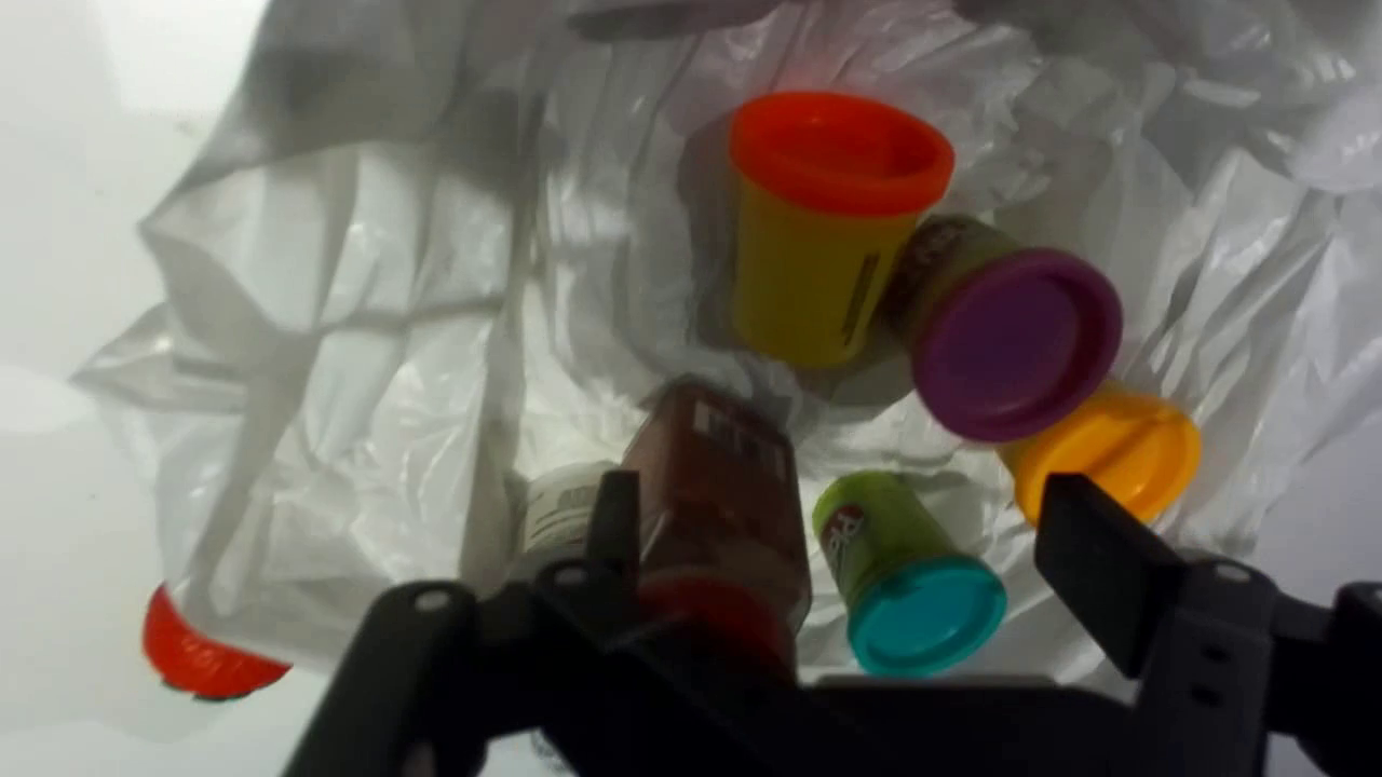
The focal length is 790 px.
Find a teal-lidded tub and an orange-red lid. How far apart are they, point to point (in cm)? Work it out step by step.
Teal-lidded tub: at (907, 583), depth ≈ 22.6 cm
Orange-red lid: at (842, 154), depth ≈ 18.7 cm
Difference across the image ≈ 11.4 cm
Depth difference = 22.6 − 18.7 = 3.9 cm
Total distance = √(difference across the image² + depth difference²) = √(11.4² + 3.9²) = 12.0 cm
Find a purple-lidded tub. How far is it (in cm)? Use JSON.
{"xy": [1014, 340], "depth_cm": 19.4}
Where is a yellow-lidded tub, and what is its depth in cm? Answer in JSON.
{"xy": [1133, 448], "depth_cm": 21.5}
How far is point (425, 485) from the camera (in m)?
0.191
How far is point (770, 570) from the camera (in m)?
0.176
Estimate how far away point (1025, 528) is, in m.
0.281
